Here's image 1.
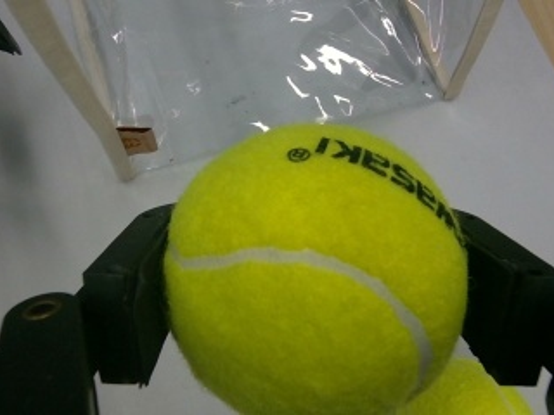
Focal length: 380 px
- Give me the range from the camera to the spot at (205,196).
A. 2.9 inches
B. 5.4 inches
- A. 2.9 inches
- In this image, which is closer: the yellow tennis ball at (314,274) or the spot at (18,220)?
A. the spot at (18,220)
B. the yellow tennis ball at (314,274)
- B. the yellow tennis ball at (314,274)
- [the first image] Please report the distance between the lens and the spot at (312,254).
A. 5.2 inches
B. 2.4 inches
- B. 2.4 inches
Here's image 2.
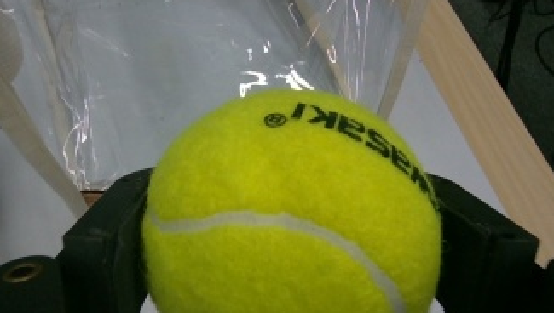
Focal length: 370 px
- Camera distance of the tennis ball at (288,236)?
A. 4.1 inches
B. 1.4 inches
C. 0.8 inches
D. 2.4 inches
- D. 2.4 inches
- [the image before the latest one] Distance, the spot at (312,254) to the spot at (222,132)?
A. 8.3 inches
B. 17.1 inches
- A. 8.3 inches
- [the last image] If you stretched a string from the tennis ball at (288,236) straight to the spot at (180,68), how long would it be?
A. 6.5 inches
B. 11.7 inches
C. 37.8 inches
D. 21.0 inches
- B. 11.7 inches
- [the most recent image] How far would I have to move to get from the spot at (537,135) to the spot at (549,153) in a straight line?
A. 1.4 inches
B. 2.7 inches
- B. 2.7 inches
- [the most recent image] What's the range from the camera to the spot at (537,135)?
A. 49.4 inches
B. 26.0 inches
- A. 49.4 inches
